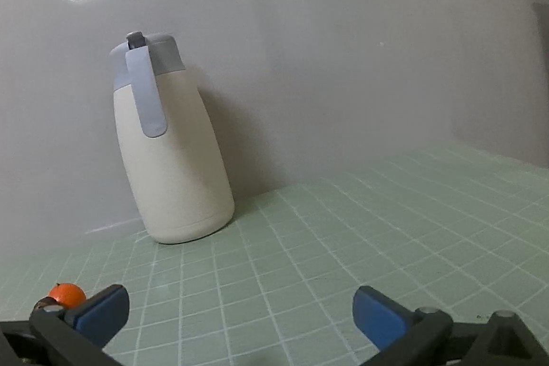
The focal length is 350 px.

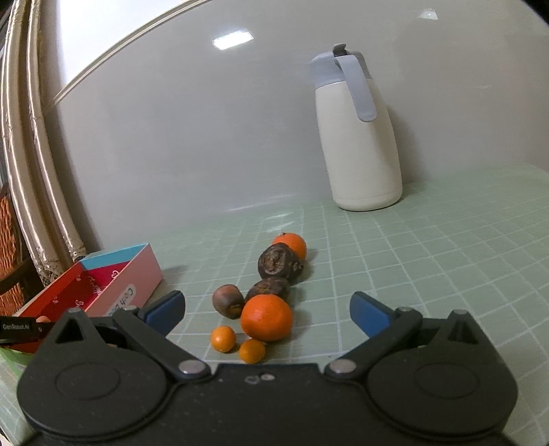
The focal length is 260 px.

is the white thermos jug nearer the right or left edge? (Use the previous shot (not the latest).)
Left
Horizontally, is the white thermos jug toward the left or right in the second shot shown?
Right
